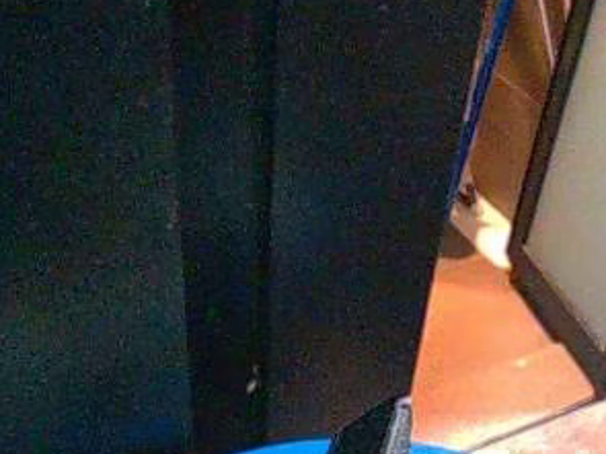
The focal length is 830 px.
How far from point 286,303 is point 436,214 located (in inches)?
3.35

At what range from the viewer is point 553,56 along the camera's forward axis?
1.34 m

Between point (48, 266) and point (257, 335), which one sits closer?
point (48, 266)

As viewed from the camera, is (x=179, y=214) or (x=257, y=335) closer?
(x=179, y=214)

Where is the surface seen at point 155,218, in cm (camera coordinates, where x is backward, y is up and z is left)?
(-31.2, 0.2, 5.2)

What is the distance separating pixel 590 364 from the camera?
3.989 feet

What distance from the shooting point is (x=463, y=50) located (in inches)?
13.82

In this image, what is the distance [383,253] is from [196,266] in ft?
0.30

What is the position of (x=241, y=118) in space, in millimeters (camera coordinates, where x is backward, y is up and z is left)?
(-319, 39, 22)

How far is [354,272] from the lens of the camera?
15.47 inches

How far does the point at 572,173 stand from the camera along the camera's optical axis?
1221 millimetres

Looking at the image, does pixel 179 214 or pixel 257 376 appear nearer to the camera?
pixel 179 214

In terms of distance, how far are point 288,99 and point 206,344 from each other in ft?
0.40

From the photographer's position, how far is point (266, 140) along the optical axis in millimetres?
329

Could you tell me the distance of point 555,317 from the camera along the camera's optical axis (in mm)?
1301

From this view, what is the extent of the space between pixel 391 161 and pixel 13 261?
0.510 ft

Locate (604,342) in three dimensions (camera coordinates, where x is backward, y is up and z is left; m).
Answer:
(-1.188, -0.170, -0.448)

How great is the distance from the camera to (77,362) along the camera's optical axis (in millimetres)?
330

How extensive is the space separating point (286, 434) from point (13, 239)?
0.652ft

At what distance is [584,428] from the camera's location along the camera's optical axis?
112.3 cm

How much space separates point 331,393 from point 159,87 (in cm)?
21.2
